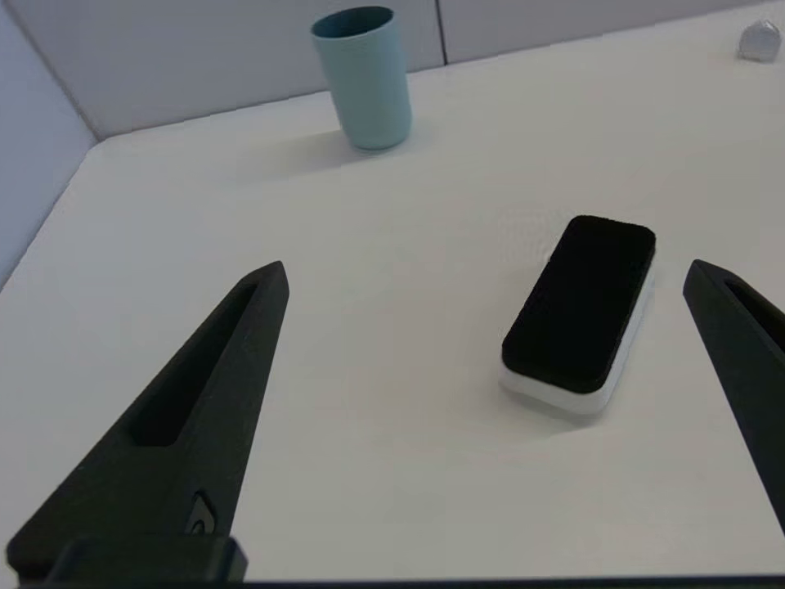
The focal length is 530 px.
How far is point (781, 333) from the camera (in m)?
0.094
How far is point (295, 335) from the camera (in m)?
0.348
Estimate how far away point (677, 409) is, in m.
0.269
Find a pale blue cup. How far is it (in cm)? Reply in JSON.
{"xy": [378, 109], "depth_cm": 46.2}
